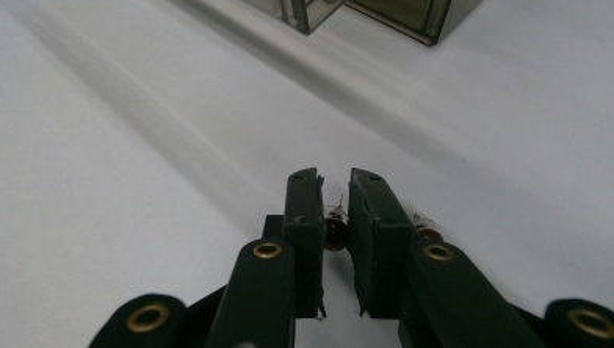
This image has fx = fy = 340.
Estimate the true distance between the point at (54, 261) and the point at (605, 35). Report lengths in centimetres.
Somewhere around 25.6 cm.
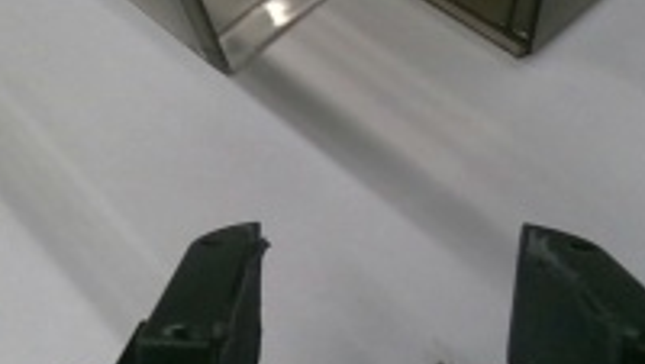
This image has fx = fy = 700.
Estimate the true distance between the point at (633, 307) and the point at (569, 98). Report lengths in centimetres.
Somewhere around 11.4 cm.
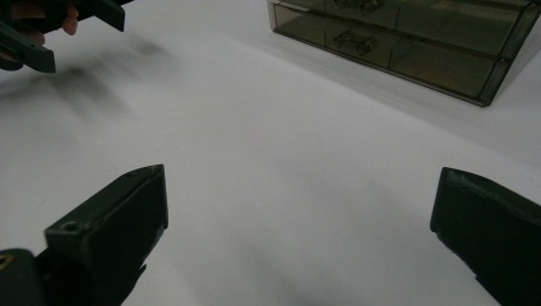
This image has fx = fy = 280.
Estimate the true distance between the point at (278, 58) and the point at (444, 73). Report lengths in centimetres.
Somewhere around 15.2 cm.
